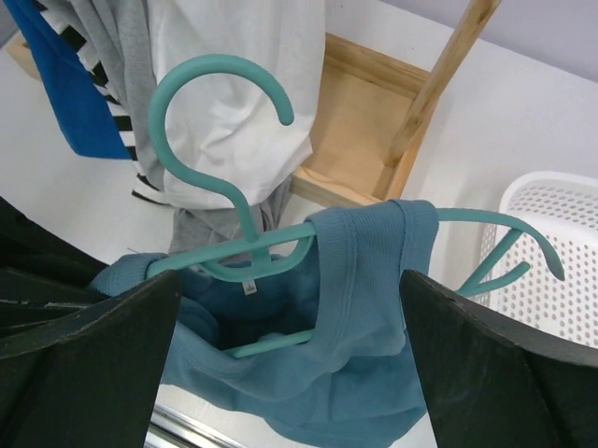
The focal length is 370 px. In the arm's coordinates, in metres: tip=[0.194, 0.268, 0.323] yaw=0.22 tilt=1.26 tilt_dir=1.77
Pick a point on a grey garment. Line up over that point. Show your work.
Grey garment: at (113, 25)
Going straight down, the gripper lands at: (283, 321)
Gap right in the picture ≈ -0.147 m
Gap up in the picture ≈ 0.235 m
Picture right, in the arm's axes = (cos(yaw), sin(yaw)) = (cos(0.22), sin(0.22)) = (0.976, 0.218)
Picture up, in the arm's axes = (-sin(yaw), cos(yaw)) = (-0.218, 0.976)
Move = gap right × picture right + gap up × picture up = -0.147 × (0.976, 0.218) + 0.235 × (-0.218, 0.976) = (-0.195, 0.197) m
New position = tip + move = (0.194, 0.268) + (-0.195, 0.197) = (-0.001, 0.465) m
Length of the move = √((-0.195)² + 0.197²) = 0.277 m
Lined up to begin with (within 0.02 m)? 0.277 ≥ 0.02, so no
